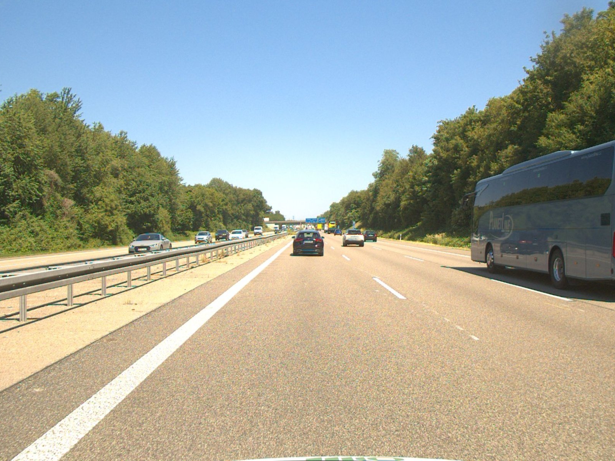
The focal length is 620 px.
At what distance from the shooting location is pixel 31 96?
255ft

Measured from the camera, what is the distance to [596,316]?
1076 centimetres

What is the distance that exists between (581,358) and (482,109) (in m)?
68.1

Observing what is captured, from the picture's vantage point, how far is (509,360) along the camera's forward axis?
282 inches

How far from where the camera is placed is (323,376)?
6356mm

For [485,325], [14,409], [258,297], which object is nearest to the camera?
[14,409]

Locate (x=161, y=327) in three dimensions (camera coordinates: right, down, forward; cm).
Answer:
(-218, 138, 936)

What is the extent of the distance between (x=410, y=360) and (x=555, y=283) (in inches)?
469

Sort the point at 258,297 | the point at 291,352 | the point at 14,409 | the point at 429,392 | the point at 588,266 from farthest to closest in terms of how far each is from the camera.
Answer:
the point at 588,266 > the point at 258,297 > the point at 291,352 > the point at 429,392 > the point at 14,409

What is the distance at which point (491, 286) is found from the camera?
16303 millimetres

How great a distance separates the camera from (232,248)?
38.0 meters

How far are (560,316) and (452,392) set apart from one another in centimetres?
603

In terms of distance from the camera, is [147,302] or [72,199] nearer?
[147,302]

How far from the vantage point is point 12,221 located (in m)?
62.8

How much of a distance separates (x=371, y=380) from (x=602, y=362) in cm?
288

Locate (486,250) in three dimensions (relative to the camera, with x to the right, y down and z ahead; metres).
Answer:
(6.63, 0.71, 22.91)

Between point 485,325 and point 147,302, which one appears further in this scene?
point 147,302

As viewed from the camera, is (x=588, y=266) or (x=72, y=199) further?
(x=72, y=199)

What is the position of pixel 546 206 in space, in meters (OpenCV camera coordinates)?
(6.76, -0.63, 17.43)

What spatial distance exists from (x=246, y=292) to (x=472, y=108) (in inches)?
2644

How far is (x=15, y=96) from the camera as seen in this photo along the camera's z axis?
7026 centimetres

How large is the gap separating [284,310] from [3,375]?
18.6ft

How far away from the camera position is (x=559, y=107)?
153 feet
